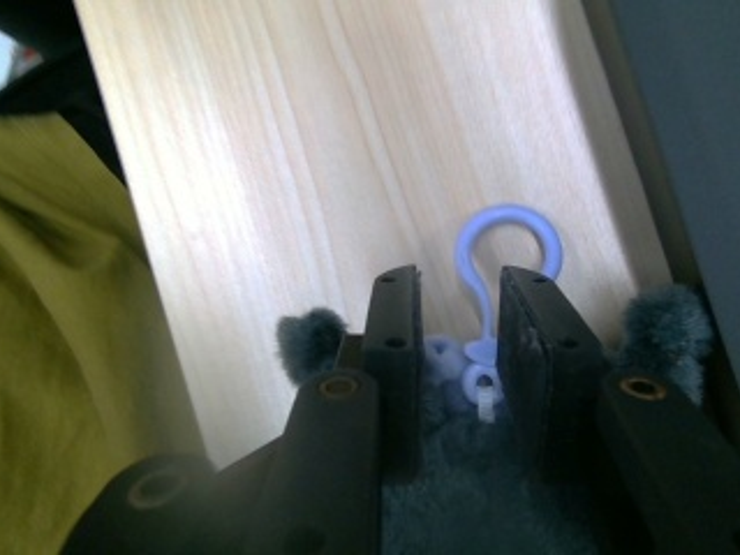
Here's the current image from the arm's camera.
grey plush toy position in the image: (470,484)
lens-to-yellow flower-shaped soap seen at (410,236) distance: Not found.
